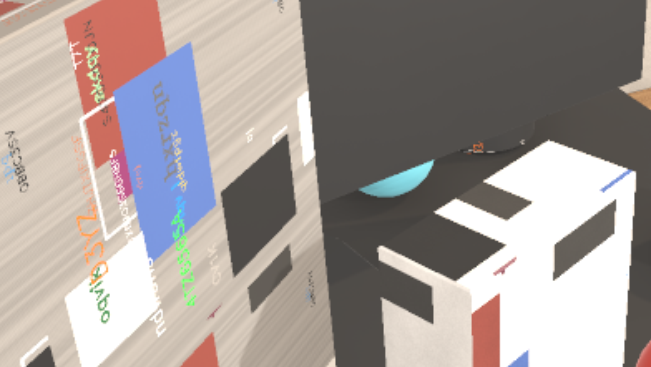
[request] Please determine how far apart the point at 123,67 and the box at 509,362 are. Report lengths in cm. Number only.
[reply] 16.3
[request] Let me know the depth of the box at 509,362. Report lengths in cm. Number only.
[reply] 35.0
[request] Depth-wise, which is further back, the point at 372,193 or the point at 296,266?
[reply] point at 372,193
